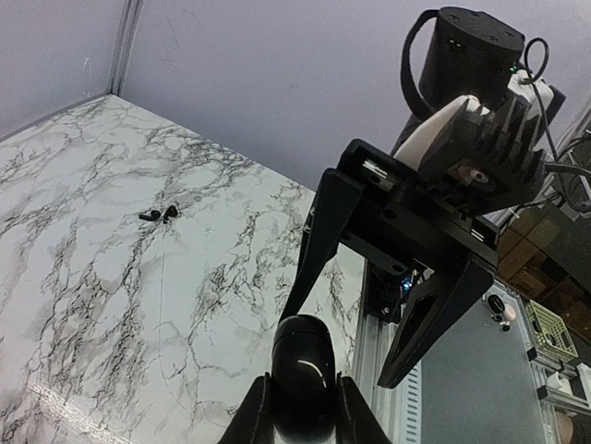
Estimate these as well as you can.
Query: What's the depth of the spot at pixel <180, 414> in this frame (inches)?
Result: about 10.1 in
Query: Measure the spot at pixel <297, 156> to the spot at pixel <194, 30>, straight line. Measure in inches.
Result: about 15.1 in
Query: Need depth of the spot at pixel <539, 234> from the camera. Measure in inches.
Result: about 90.0 in
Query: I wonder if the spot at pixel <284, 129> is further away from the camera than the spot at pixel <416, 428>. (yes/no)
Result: yes
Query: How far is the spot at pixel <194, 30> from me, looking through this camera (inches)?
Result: about 22.6 in
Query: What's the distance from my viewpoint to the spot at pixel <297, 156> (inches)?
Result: about 27.2 in
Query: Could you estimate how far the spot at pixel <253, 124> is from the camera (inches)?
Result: about 26.5 in
